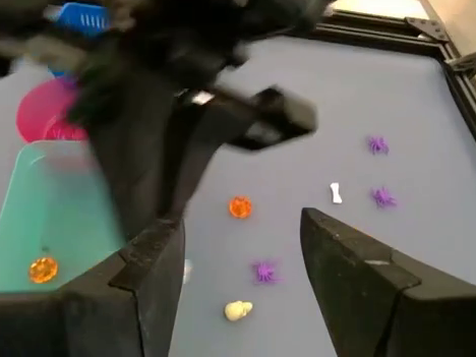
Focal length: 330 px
Q1. Say the depth of the orange trinket at pixel (43, 268).
A) 29.0 cm
B) 15.5 cm
A1. A

Q2. For my lab report, what is the width of the orange trinket at pixel (43, 268)? Give it in cm.
A2. 2.3 cm.

